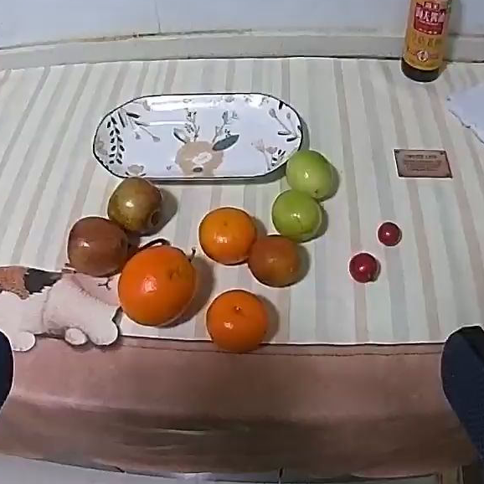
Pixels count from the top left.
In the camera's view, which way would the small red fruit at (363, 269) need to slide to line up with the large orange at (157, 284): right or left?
left
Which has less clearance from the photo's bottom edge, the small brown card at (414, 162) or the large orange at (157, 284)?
the large orange
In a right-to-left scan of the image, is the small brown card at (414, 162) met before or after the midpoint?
before
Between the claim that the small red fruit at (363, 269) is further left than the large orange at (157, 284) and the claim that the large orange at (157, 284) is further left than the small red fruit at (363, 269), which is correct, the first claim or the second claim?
the second claim
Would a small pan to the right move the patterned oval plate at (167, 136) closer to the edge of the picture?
yes
